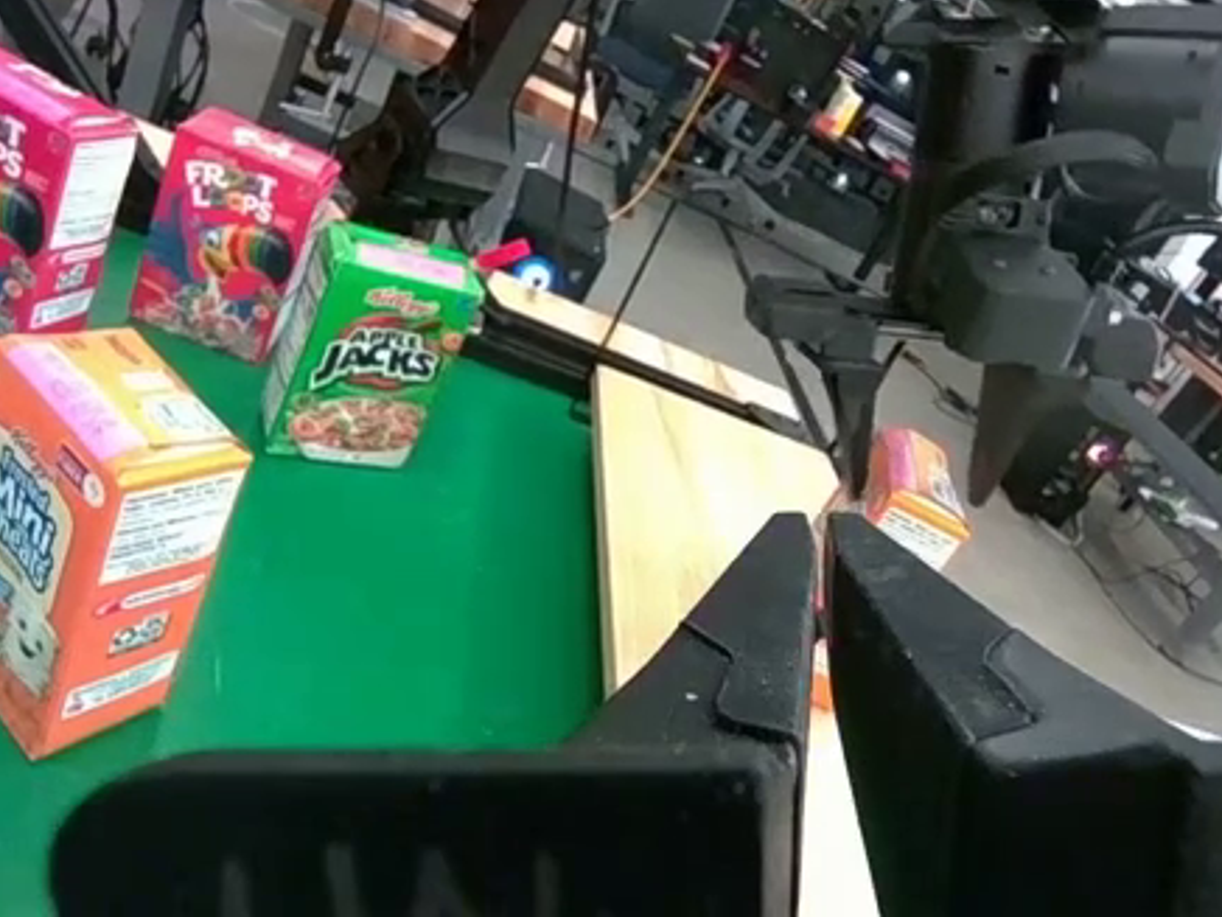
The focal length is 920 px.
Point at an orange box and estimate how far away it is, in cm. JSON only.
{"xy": [102, 464], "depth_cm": 25.1}
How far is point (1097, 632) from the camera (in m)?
2.83
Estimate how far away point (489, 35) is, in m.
0.56
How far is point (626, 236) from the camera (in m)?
3.86
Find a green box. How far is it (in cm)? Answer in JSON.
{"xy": [390, 298], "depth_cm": 44.6}
